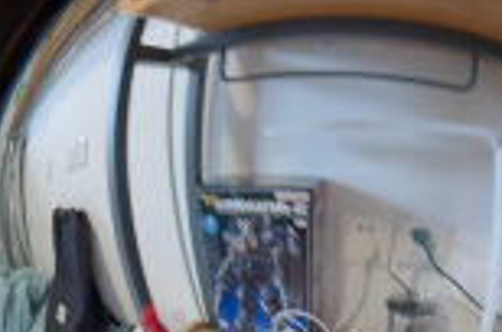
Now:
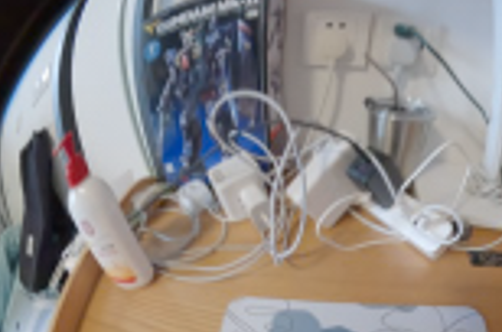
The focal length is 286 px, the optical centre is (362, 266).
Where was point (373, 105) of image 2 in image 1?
[391, 307]
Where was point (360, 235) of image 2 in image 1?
out of view
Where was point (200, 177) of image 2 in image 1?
out of view
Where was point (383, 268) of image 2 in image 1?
out of view
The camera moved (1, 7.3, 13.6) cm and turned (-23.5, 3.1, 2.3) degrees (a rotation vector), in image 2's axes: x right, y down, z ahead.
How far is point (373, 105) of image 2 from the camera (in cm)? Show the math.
Same point in image 1: (391, 307)
Lens distortion: too large to triangulate
Depth by eye ≈ 30.6 cm
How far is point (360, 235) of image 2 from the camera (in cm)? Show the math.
Same point in image 1: out of view, so can't triangulate
Depth by eye ≈ 34.3 cm
